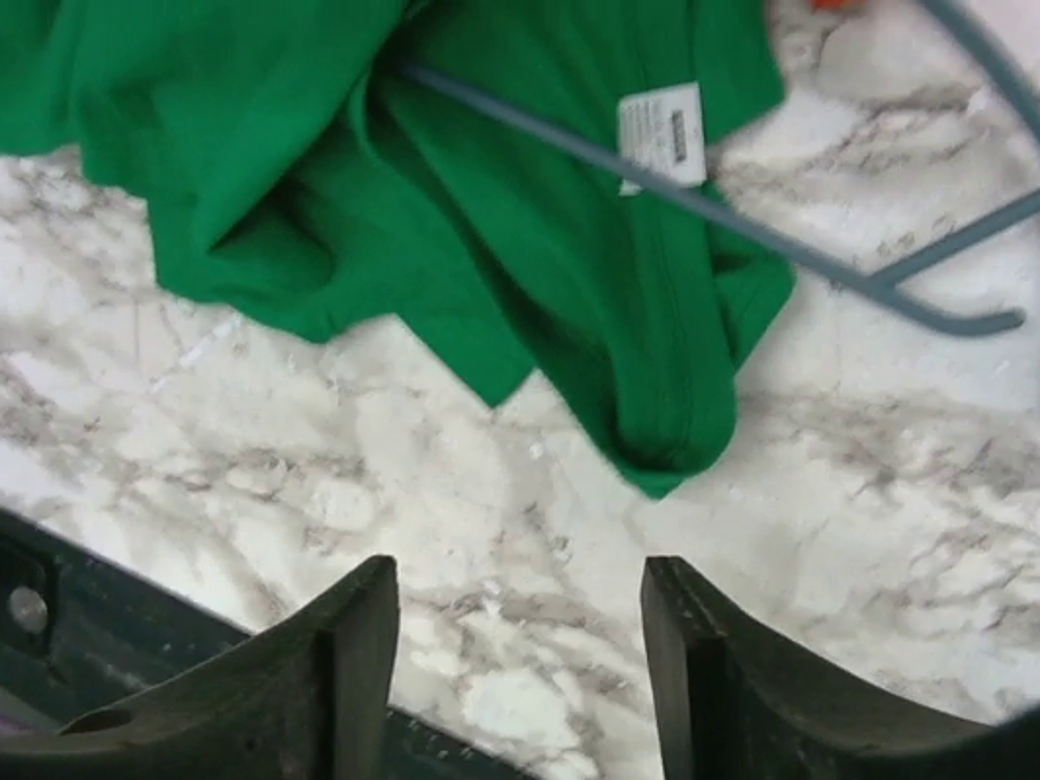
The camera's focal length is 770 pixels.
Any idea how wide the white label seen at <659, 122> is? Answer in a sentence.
Width-wise, the white label seen at <659, 122> comes in at 2.8 centimeters.

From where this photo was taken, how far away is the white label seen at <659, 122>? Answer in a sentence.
The white label seen at <659, 122> has a depth from the camera of 25.4 centimeters.

